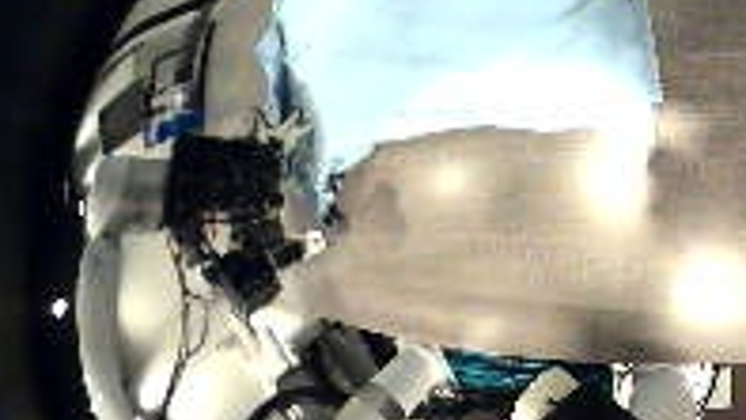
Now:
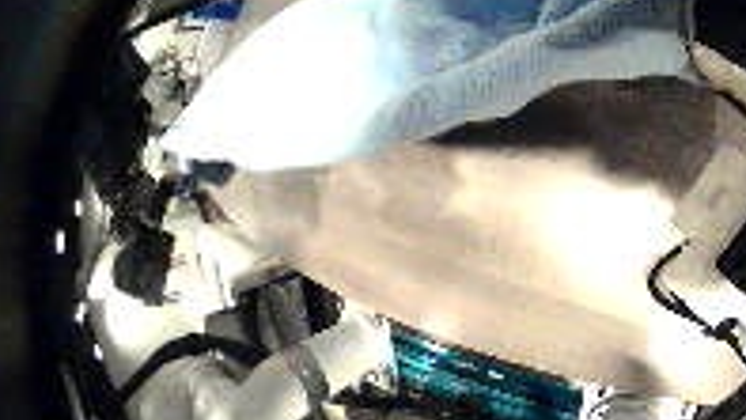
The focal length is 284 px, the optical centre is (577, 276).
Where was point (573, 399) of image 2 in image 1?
[604, 372]
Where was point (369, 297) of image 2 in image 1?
[410, 331]
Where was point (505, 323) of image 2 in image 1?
[522, 331]
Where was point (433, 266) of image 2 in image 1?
[455, 299]
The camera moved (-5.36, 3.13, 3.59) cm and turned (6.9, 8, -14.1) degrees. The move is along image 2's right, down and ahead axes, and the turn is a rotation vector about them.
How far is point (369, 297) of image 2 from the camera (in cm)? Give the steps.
In image 1: (410, 331)
Lens distortion: too large to triangulate
Depth ≈ 28.5 cm
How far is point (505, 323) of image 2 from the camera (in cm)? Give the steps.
In image 1: (522, 331)
Lens distortion: small
Without the rotation = (522, 331) rotated by (-6.9, -8, 14.1) degrees = (460, 349)
Disparity in x = 460 − 505 = -45 px
Pixels from centre = 460 − 577 = -117 px
Depth = (focal length × move right − pixels from centre × move ahead) / disparity = (284 × (-5.36) − (-117) × 3.59) / (-45) = (-1522.24 − (-420.03)) / (-45) = -1102.21 / (-45) = 24.5 cm
